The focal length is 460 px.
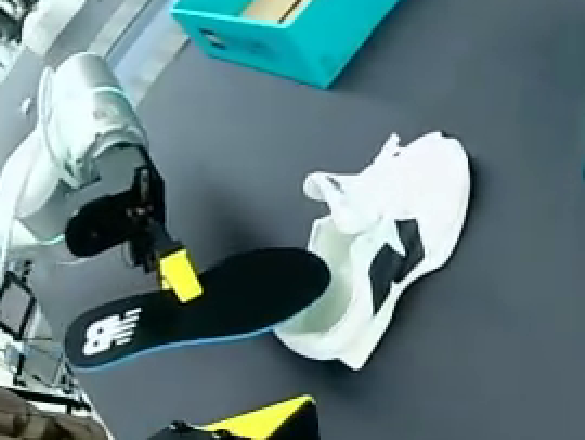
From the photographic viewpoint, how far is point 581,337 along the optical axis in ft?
1.232

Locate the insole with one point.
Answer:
[202,306]

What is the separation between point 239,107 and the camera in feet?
2.542

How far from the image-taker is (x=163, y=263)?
0.393 metres

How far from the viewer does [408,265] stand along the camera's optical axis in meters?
0.466

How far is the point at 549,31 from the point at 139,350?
624 millimetres

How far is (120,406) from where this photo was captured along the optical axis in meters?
0.694

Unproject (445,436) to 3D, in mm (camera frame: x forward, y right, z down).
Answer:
(417, 144, 227)

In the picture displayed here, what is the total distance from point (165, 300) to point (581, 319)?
402mm

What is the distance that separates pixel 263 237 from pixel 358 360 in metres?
0.230

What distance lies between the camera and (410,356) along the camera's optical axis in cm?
46.8

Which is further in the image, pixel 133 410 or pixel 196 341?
pixel 133 410

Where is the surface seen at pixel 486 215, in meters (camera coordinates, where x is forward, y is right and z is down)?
(0.478, 0.217, -0.006)

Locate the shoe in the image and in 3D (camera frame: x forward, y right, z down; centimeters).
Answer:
[386,211], at (44.7, 9.4, -0.9)

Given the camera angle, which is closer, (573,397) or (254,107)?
(573,397)

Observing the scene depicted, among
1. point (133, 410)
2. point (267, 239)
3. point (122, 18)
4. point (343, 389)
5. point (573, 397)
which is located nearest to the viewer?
point (573, 397)

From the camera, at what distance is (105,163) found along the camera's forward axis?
0.448 metres

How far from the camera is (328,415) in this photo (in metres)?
0.496

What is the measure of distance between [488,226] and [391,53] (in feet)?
1.065
